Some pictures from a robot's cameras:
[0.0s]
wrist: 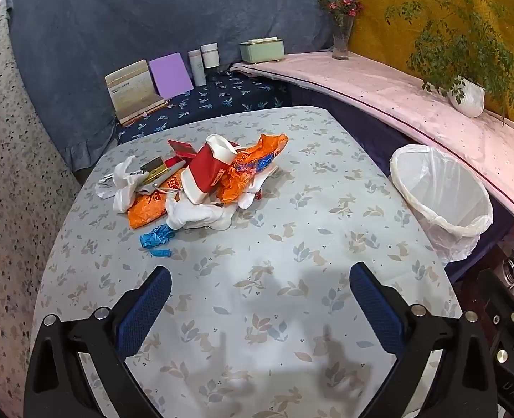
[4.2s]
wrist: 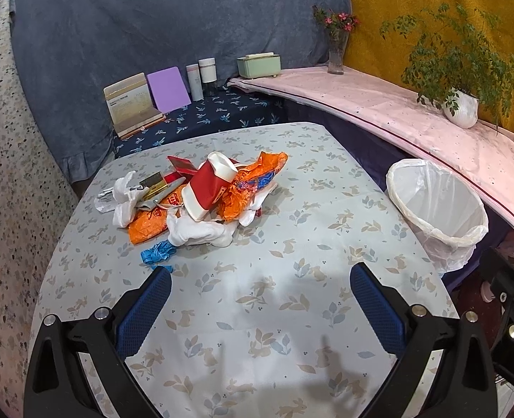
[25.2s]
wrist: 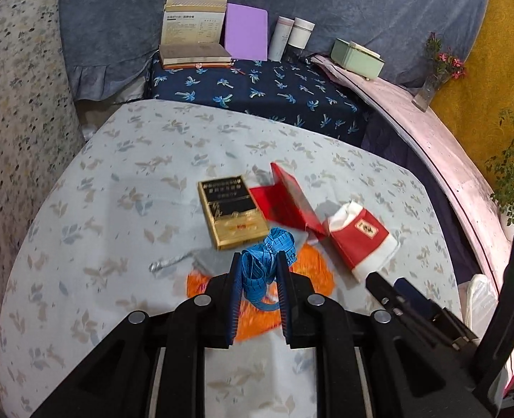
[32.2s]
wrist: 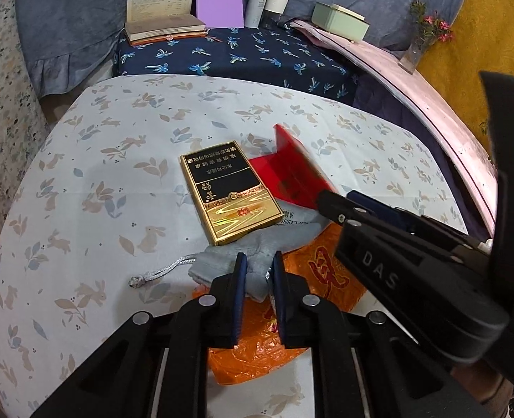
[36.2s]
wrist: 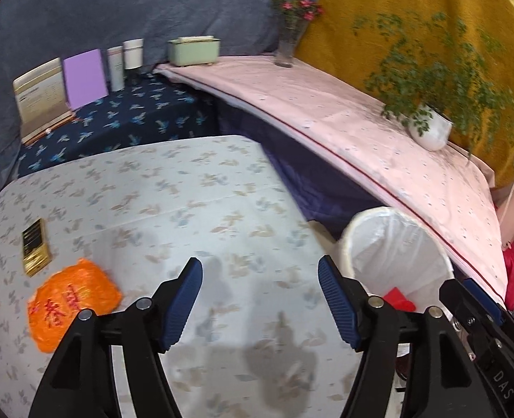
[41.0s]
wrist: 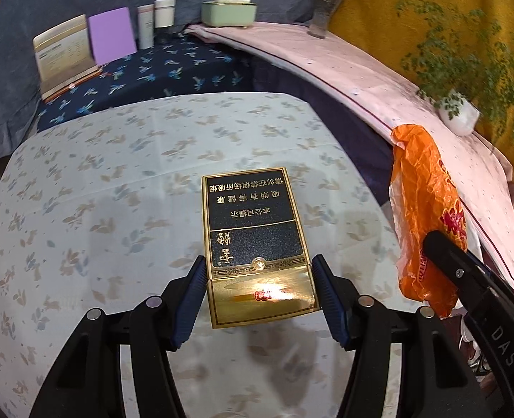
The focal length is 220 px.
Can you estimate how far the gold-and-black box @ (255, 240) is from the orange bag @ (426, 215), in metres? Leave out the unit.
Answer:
0.112
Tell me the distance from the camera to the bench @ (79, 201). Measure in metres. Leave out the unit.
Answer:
0.213
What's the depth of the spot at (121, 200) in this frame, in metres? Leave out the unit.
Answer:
0.226
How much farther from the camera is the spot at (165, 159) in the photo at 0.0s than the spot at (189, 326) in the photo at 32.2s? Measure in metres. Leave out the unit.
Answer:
0.390
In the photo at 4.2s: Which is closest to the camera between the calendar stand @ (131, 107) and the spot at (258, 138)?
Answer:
spot at (258, 138)
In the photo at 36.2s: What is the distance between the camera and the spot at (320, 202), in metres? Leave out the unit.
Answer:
0.720
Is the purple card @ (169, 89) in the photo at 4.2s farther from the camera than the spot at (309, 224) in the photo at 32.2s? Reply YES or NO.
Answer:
YES
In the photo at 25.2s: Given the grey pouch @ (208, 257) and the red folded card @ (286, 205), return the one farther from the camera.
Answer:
red folded card
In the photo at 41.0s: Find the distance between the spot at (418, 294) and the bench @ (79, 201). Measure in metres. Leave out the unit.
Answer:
0.357
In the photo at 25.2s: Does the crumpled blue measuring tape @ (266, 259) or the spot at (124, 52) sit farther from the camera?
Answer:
spot at (124, 52)
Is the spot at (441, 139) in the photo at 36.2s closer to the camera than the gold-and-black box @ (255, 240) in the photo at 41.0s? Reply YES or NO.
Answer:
NO
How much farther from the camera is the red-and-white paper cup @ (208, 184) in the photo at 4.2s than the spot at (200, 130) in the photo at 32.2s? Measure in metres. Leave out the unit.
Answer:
0.074
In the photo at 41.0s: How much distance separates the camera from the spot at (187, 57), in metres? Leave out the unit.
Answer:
0.559
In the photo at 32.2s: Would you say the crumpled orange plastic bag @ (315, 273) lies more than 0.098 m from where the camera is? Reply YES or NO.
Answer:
YES
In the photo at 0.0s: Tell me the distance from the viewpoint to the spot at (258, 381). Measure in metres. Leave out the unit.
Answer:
0.170
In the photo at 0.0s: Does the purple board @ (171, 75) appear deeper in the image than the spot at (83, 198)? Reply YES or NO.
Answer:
YES
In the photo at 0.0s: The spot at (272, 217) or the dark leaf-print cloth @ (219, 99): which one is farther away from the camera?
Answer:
dark leaf-print cloth @ (219, 99)
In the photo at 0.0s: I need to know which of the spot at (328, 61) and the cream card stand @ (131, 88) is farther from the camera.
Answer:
spot at (328, 61)
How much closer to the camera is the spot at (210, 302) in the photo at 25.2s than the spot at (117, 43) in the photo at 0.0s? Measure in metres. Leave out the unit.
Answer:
0.517
